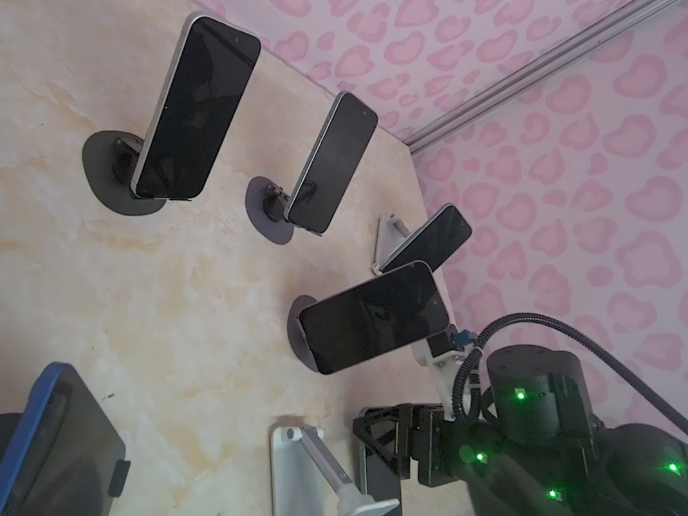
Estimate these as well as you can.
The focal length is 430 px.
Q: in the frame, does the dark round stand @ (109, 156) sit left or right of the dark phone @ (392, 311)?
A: left
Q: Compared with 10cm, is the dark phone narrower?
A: yes
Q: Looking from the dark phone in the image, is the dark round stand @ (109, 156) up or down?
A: up
